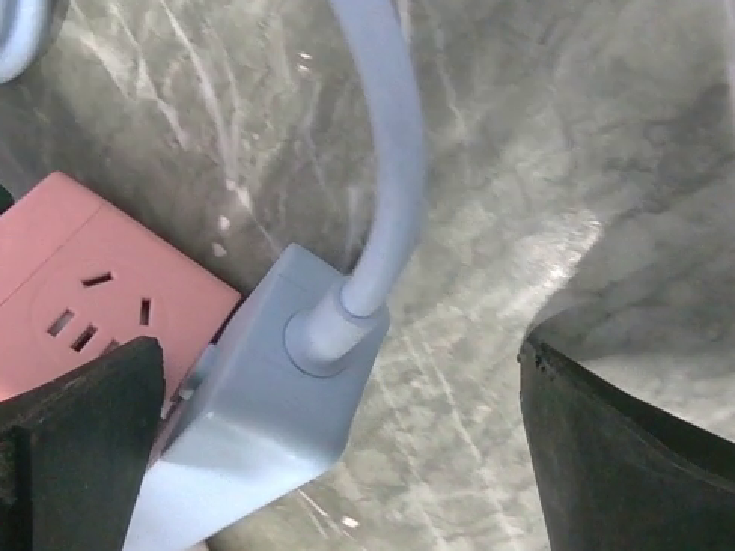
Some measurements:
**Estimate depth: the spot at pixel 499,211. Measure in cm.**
13.2

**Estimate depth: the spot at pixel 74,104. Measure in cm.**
16.5

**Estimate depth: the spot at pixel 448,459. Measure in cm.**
19.2

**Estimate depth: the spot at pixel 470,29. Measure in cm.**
11.1

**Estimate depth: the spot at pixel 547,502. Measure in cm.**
12.6

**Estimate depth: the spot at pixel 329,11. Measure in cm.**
12.0

